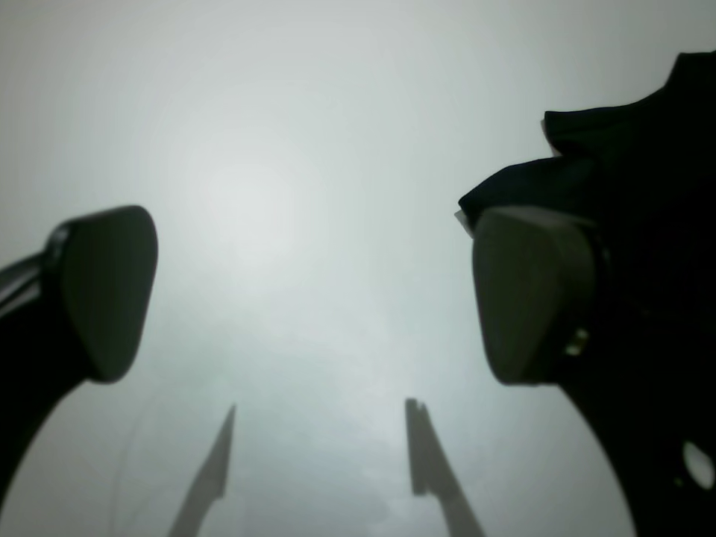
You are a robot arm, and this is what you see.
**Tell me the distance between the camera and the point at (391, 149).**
32.5 cm.

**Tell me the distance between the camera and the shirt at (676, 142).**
30.1 cm.

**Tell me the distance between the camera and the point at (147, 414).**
24.2 cm.

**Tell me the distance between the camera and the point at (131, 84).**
38.4 cm.

